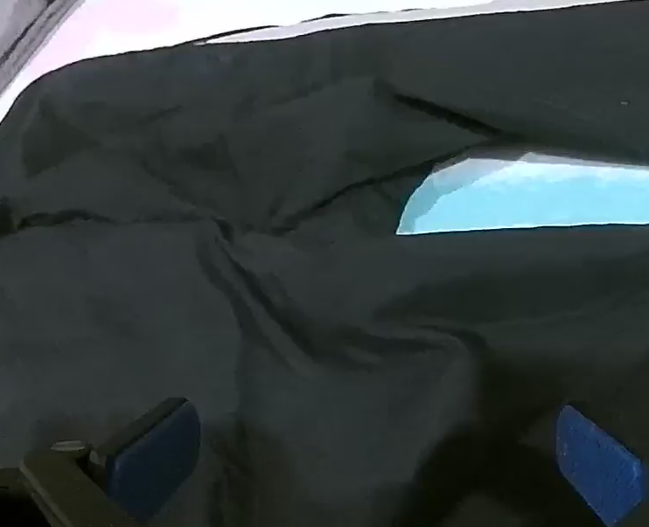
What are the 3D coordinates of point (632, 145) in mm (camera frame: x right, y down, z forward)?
(141, -55, 277)

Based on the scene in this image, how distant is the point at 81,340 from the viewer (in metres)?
0.283

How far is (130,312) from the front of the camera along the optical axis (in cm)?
28.5

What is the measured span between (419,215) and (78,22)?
444 mm

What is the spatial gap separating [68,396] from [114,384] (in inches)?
0.89

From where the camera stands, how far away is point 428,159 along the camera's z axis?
1.008ft

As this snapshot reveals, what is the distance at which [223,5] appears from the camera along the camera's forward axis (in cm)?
50.8

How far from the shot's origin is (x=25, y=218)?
33.0 cm

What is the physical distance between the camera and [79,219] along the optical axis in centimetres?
32.7

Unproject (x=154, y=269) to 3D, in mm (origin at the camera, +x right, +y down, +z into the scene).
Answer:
(-78, 3, 295)

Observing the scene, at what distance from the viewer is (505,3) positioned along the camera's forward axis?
417 millimetres

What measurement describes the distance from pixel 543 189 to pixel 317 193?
10.4 centimetres

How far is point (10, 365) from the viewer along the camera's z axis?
0.927 ft

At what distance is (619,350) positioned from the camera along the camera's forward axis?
0.741 feet

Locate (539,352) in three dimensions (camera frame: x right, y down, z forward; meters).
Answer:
(0.079, 0.033, 0.233)
